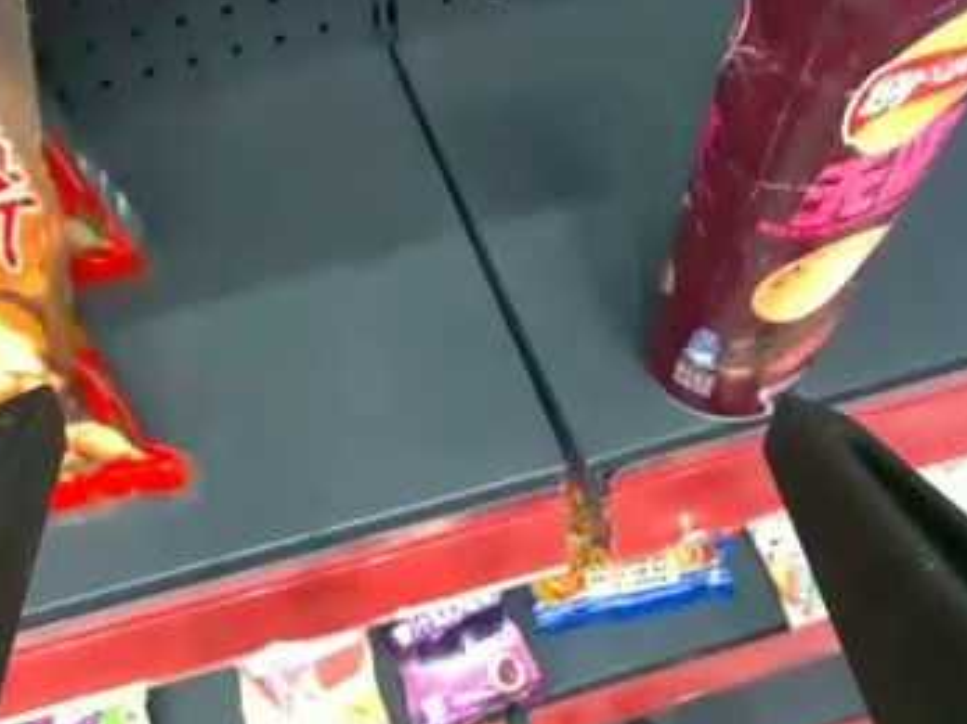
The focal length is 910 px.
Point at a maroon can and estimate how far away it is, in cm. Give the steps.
Position in the image: (831, 174)
Edge pixels: (716, 85), (907, 200)
Size in the image = √((907 - 716)² + (200 - 85)²) = 223 px
True size ≈ 6.9 cm
Depth = focal length · true size / size in the image = 910 · 6.9 / 223 = 28.2 cm
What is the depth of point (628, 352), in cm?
39.7
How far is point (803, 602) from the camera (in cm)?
75.1
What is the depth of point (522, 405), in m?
0.39
